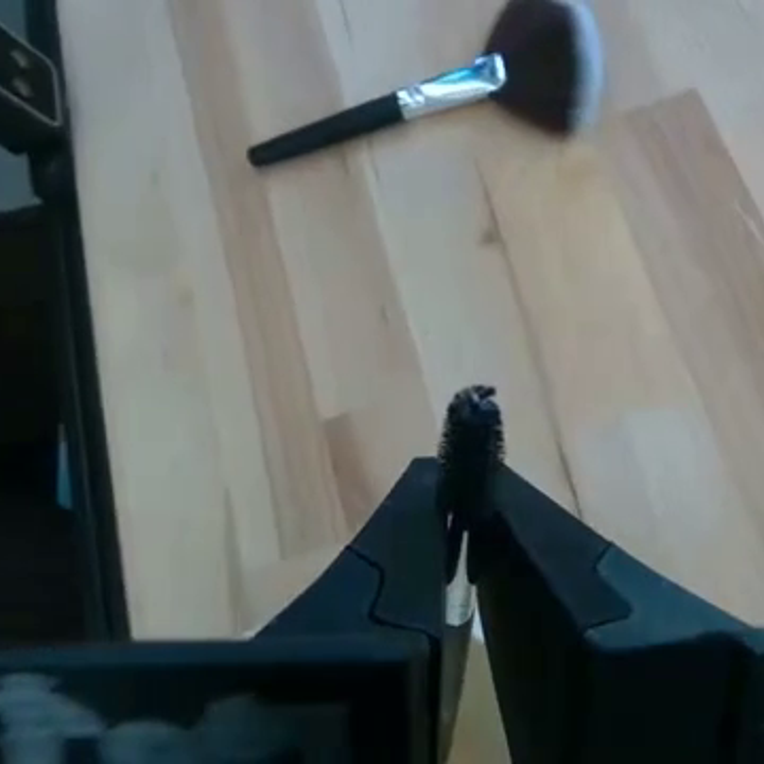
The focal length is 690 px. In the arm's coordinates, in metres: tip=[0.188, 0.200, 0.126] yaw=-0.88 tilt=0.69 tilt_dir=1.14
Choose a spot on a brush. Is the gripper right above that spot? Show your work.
Brush: pixel (537, 73)
Where the gripper would land: (570, 525)
Gap right in the image ≈ -0.004 m
Gap up in the image ≈ 0.181 m
Image right, in the arm's axes = (cos(yaw), sin(yaw)) = (cos(-0.88), sin(-0.88)) = (0.637, -0.771)
Image up, in the arm's axes = (-sin(yaw), cos(yaw)) = (0.771, 0.637)
Move = gap right × image right + gap up × image up = -0.004 × (0.637, -0.771) + 0.181 × (0.771, 0.637) = (0.137, 0.118) m
New position = tip + move = (0.188, 0.200) + (0.137, 0.118) = (0.325, 0.318) m
Length of the move = √(0.137² + 0.118²) = 0.181 m
Lined up (within 0.02 m)? 0.181 ≥ 0.02, so no
